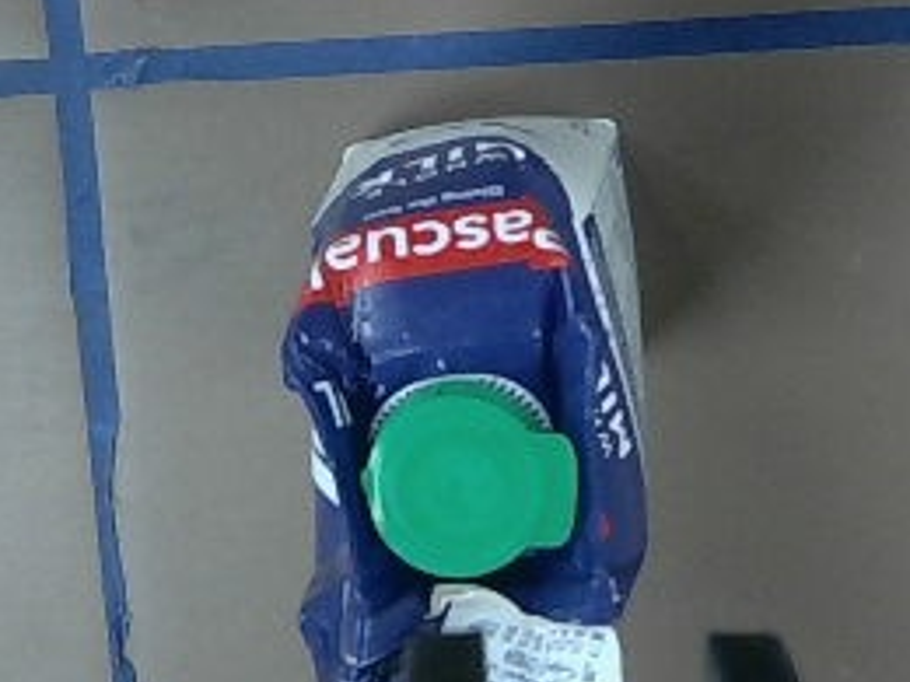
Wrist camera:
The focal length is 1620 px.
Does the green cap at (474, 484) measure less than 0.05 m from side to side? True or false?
true
